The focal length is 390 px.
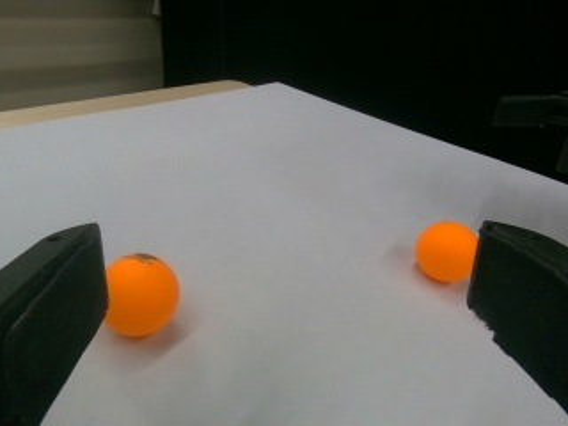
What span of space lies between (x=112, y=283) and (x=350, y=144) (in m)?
0.352

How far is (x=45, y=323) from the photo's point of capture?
63 millimetres

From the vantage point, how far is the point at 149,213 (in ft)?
0.916

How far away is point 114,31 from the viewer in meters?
1.488

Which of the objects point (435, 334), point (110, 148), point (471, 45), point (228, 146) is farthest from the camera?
point (471, 45)

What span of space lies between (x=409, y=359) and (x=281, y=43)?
1138 millimetres

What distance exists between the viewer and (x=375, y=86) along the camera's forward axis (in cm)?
98.6

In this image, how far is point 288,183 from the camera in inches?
14.07

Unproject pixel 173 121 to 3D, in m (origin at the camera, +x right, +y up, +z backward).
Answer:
(-0.128, 0.105, -0.431)

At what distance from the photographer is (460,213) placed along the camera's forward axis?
365 millimetres

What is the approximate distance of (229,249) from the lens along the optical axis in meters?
0.263

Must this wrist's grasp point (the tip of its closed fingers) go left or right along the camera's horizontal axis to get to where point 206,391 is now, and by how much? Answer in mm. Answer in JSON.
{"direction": "left", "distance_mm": 35}

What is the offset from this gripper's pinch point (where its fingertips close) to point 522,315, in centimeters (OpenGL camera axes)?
(4.4, -1.1, 4.1)

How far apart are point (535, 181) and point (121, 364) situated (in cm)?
46.6

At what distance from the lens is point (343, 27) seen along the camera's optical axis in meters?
1.007

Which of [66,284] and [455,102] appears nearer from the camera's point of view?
[66,284]

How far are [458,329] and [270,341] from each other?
0.383 feet

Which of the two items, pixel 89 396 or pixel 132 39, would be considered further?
pixel 132 39

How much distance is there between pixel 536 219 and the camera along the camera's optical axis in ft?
1.249

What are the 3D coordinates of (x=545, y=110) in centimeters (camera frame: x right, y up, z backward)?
(20.4, 8.0, -32.0)

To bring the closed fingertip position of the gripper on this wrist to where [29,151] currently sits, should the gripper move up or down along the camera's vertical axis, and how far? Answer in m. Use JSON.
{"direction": "up", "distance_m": 0.062}

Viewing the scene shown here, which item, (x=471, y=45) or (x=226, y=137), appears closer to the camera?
(x=226, y=137)

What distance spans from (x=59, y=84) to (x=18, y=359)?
166.0 centimetres

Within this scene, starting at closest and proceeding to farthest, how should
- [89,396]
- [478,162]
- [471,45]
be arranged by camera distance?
[89,396] → [478,162] → [471,45]

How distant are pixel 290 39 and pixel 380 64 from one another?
1.083 ft

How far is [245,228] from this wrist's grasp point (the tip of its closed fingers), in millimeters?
175

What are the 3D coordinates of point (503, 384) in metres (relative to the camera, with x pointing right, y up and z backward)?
(0.114, -0.090, -0.212)
